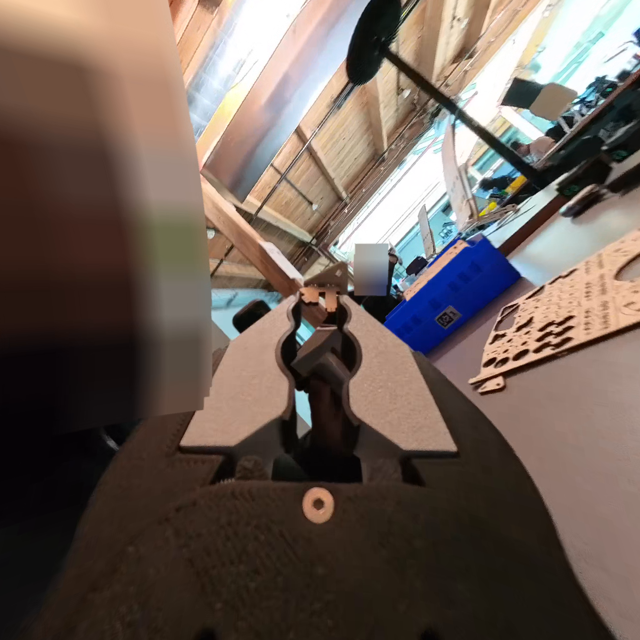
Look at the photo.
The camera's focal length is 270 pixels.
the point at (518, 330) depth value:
0.309 metres
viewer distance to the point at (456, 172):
1.136 metres
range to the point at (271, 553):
0.044 metres
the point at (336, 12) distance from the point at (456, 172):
2.018 metres
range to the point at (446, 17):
3.973 metres
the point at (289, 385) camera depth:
0.080 metres
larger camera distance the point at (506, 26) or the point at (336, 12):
the point at (506, 26)
